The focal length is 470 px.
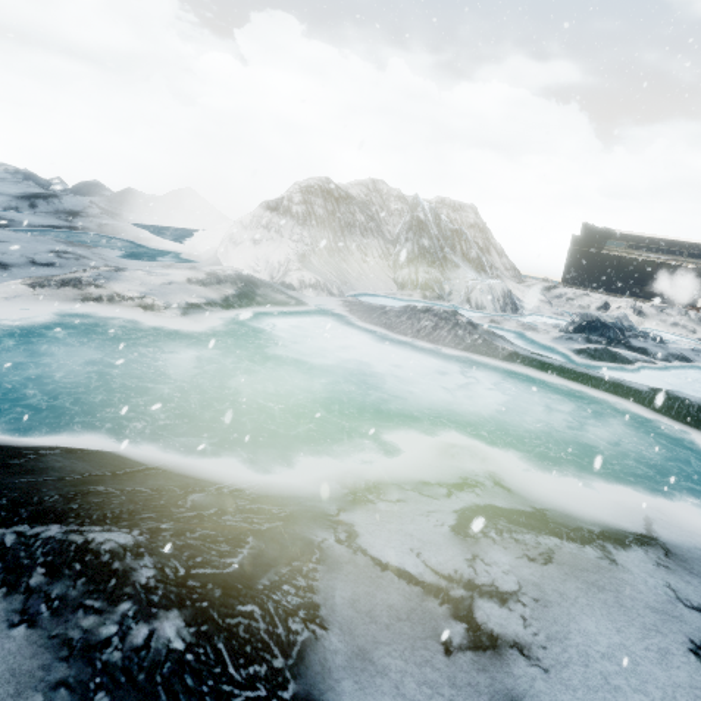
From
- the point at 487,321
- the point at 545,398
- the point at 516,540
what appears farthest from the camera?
the point at 487,321

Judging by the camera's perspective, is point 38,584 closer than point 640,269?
Yes

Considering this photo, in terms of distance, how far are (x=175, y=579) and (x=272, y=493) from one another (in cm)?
230

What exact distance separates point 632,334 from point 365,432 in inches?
606

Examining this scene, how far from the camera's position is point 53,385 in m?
8.38

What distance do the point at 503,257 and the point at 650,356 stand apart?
1644cm

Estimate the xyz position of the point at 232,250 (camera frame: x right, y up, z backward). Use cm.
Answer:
(-542, 475, -2204)

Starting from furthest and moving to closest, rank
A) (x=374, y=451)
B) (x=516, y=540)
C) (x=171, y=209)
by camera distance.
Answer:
(x=171, y=209), (x=374, y=451), (x=516, y=540)

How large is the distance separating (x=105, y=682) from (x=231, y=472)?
11.2 feet

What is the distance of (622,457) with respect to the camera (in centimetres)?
851

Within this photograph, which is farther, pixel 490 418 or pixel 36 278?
pixel 36 278

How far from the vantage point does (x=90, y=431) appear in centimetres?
694

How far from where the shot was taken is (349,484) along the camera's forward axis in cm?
606

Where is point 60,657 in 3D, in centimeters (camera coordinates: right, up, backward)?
(-152, -161, -281)

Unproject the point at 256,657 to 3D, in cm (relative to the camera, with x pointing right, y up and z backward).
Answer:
(-58, -194, -329)

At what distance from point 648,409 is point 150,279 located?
1418 centimetres

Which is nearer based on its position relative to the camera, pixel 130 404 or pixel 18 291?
pixel 130 404

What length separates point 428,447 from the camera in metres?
7.43

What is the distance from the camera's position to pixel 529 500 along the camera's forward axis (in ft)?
20.2

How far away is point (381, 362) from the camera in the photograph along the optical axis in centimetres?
1222

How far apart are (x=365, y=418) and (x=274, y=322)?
6729 mm

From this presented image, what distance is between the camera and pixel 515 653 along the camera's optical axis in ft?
12.4

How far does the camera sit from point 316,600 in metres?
3.96
